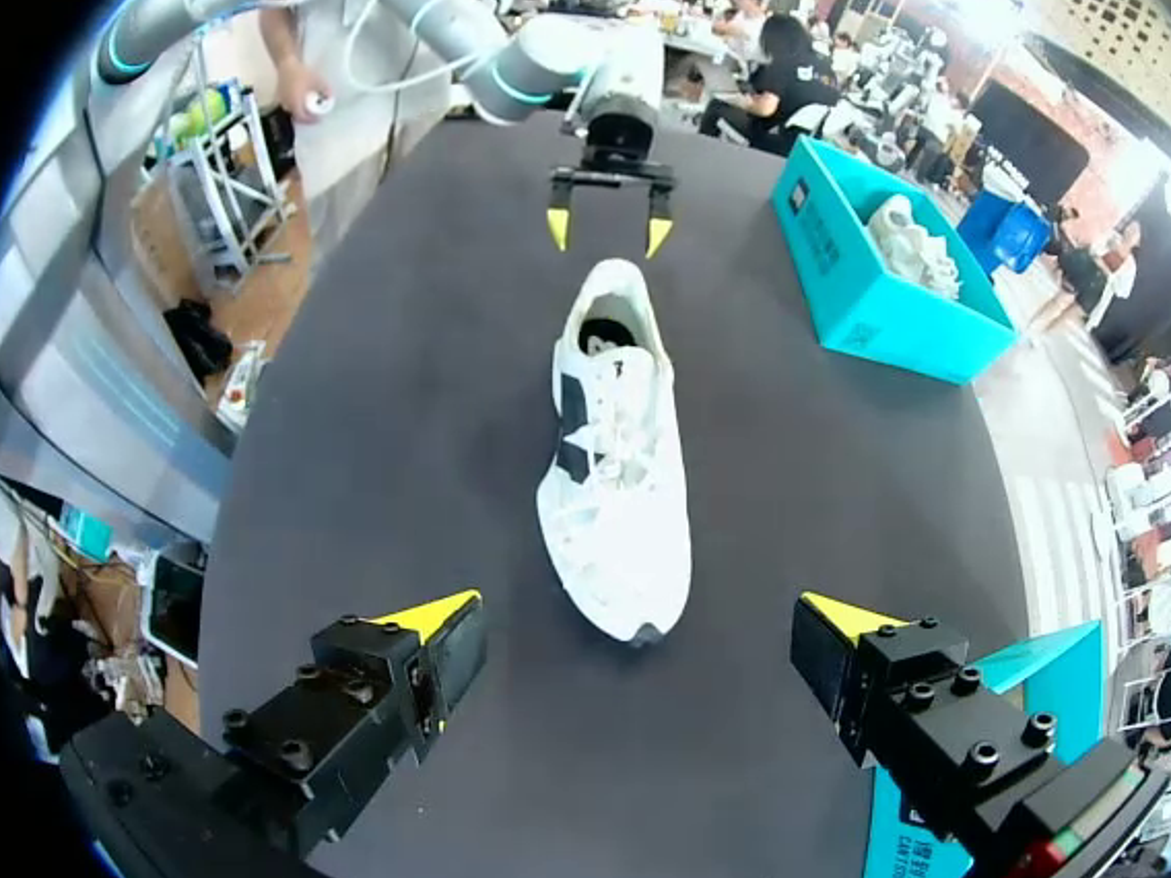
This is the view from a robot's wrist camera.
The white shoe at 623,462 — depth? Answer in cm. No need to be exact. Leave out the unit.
29

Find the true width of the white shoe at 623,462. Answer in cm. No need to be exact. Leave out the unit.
9

